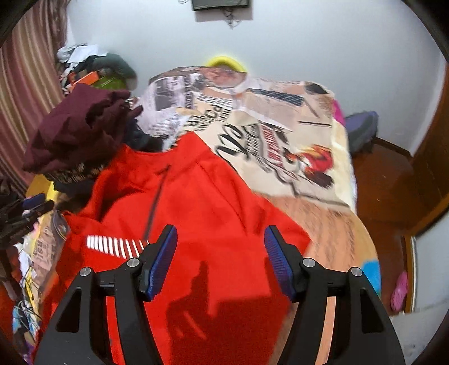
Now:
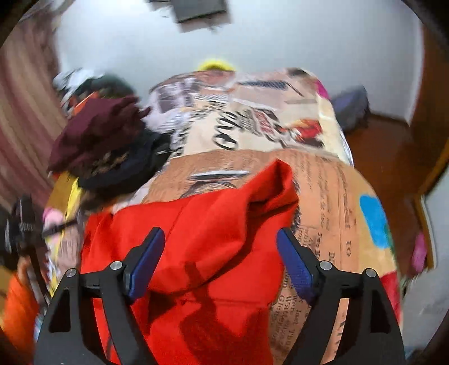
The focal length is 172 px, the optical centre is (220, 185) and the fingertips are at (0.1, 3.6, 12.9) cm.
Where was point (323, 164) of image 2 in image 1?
[334, 222]
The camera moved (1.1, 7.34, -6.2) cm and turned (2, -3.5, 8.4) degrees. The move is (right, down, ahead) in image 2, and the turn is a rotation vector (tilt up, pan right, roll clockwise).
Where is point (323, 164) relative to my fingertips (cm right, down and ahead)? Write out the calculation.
Same point in image 1: (334, 222)
Lens distortion: too large to triangulate
Depth ≈ 26.2 cm
Right of the camera ≈ 18.4 cm
Down from the camera ≈ -3.6 cm
From the fingertips = (right, down, depth) - fingertips = (18.4, -3.6, 26.2) - (0.1, 3.6, 12.9) = (18.3, -7.2, 13.3) cm
If I closed now, would that point be between the fingertips? no
